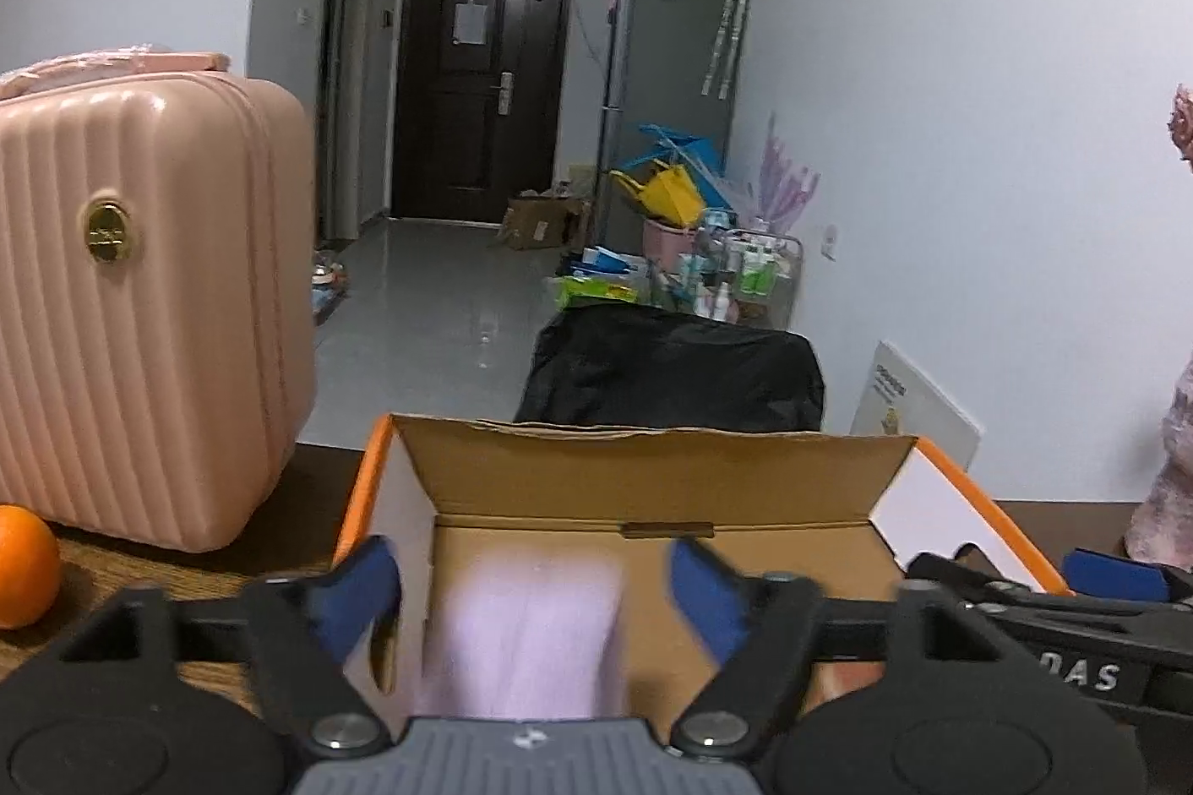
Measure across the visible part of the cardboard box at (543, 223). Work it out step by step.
Physical size: about 32.8 cm
Opposite edges: (543, 197), (543, 248)
Size in pixels = 248 - 197 = 51 px
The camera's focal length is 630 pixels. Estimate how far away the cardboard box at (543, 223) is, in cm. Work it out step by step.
Distance from the camera = focal length * physical size / size in pixels = 630 * 32.8 / 51 = 405.2 cm
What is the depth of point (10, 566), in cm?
20.7
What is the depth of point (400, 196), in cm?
439.5
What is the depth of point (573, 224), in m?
3.878
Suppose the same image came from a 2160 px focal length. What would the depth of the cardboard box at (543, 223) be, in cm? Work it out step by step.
Distance from the camera = focal length * physical size / size in pixels = 2160 * 32.8 / 51 = 1389.2 cm
